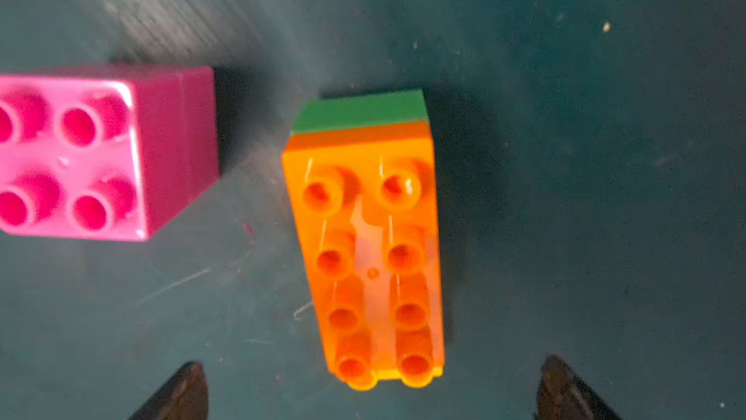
Which direction, right or left, would a robot push the pink block at 100,139 to get it to the orange brick at 362,172? Return JSON.
Answer:
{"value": "right"}
Locate the pink block at 100,139 first; is the green brick at 391,108 on its left or right side in the image? Return JSON.
Answer:
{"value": "right"}
Image-space vertical direction needed to move the green brick at 391,108 onto the orange brick at 362,172: up or down? Return JSON.
Answer:
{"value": "down"}
is the orange brick at 362,172 less than 2 cm across
Return JSON.
Answer:
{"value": false}
